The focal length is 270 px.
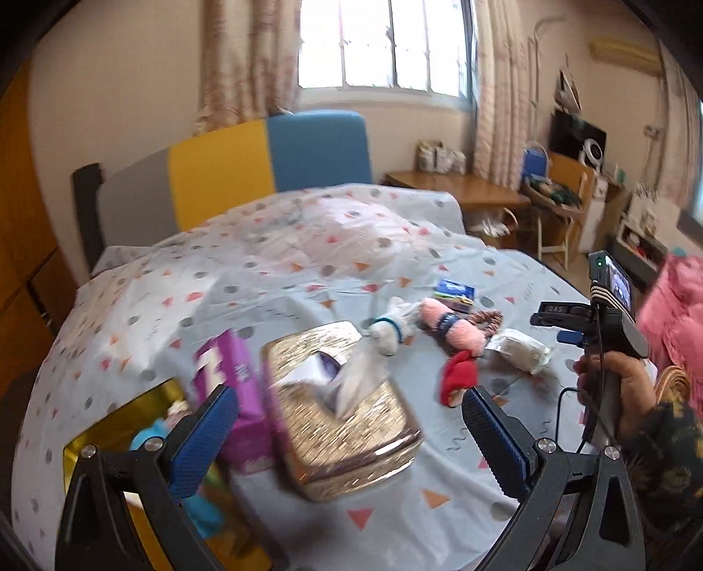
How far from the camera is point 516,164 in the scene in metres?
1.191

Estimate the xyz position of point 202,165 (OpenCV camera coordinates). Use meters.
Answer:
(-0.523, -0.502, 0.762)

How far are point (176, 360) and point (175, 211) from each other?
679 mm

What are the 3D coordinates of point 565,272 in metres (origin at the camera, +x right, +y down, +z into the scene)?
(1.526, -0.245, 1.449)

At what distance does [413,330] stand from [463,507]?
0.290m

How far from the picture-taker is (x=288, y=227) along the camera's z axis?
73.0cm

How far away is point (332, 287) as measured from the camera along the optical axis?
0.538 metres

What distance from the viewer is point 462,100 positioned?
3.813 ft

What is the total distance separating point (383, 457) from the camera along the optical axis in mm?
204

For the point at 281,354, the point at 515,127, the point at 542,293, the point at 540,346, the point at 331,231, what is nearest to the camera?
the point at 281,354

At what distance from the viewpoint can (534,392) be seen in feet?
1.059

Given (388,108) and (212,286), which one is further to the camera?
(388,108)

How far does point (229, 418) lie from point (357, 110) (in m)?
1.377

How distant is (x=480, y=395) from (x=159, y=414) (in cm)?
42.2

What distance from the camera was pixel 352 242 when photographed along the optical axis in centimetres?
60.3

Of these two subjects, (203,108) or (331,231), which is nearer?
(331,231)

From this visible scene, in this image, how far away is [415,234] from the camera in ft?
2.081
